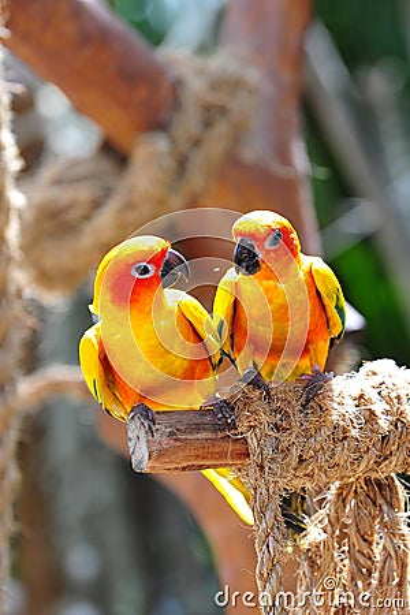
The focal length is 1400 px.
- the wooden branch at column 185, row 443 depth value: 96.8 cm
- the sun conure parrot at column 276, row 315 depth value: 105.1 cm
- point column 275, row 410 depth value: 100.3 cm
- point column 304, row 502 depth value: 109.9 cm
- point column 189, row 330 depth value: 102.9 cm
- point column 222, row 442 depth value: 98.5 cm
